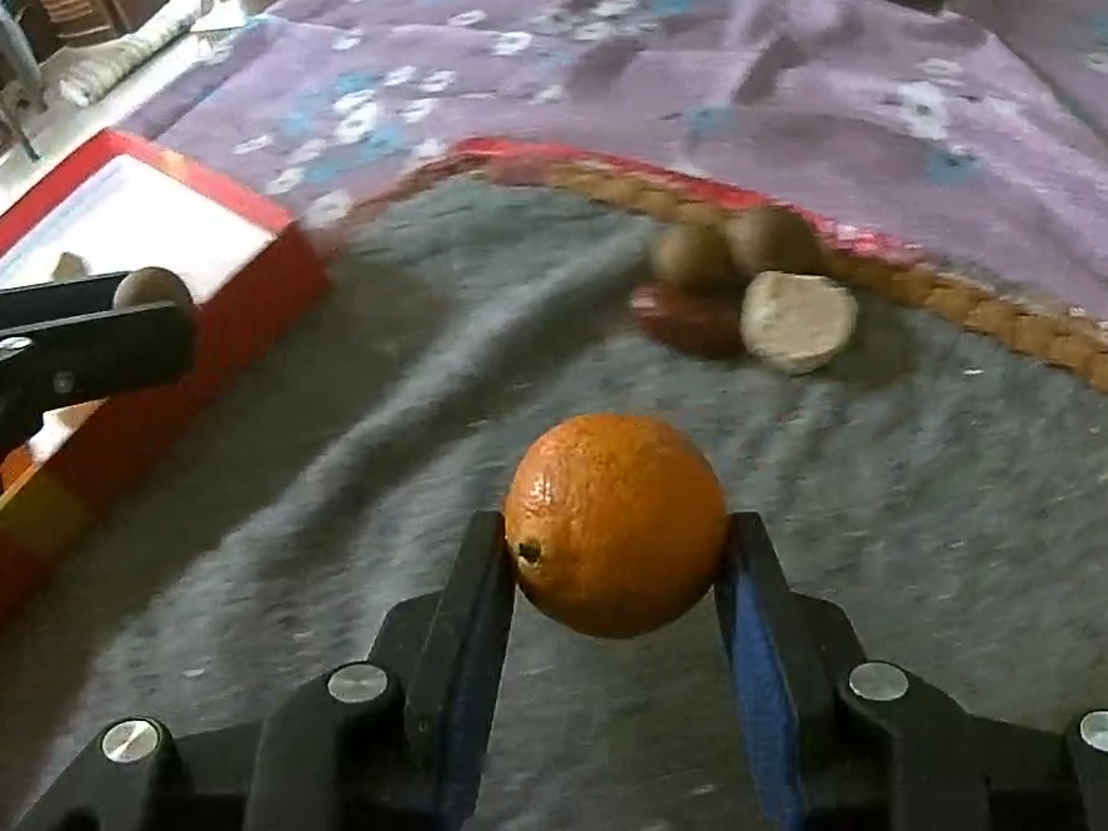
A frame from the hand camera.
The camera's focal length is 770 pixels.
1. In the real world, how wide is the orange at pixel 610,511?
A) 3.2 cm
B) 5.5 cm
A
